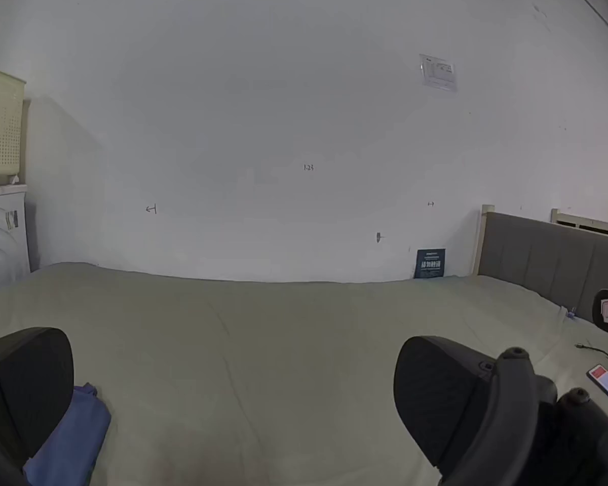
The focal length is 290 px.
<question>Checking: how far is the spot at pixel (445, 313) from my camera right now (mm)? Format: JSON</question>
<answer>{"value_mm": 918}</answer>
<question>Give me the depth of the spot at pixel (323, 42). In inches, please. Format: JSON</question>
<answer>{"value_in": 40.7}</answer>
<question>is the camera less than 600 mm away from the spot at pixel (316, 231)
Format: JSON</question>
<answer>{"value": false}</answer>
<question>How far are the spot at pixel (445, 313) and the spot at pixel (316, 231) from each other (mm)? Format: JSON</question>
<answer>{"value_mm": 599}</answer>
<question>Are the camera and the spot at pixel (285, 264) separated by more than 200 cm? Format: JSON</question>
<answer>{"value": false}</answer>
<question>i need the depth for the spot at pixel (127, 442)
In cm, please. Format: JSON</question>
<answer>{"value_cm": 32.4}</answer>
